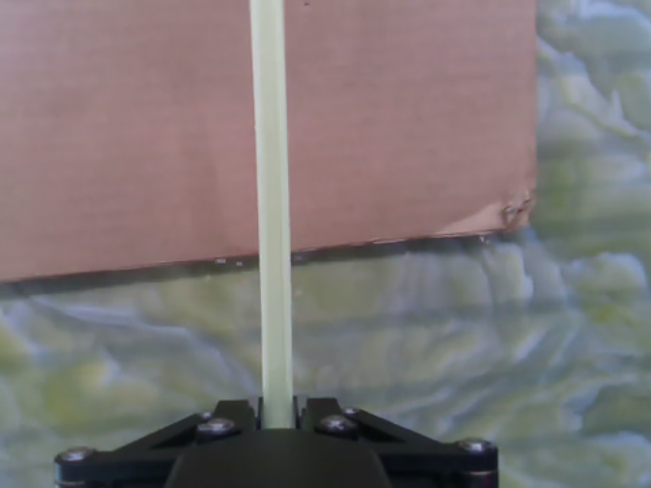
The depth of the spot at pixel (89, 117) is 25.7 cm.
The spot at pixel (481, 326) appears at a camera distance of 32.0 cm.
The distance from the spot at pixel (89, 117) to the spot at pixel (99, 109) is 0.6 cm.
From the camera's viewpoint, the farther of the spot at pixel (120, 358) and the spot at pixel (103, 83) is the spot at pixel (120, 358).
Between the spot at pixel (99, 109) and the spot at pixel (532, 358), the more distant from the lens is the spot at pixel (532, 358).
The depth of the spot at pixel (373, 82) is 27.1 cm.
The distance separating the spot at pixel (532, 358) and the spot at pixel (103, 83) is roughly 24.9 cm.
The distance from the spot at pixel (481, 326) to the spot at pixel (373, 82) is 13.7 cm.
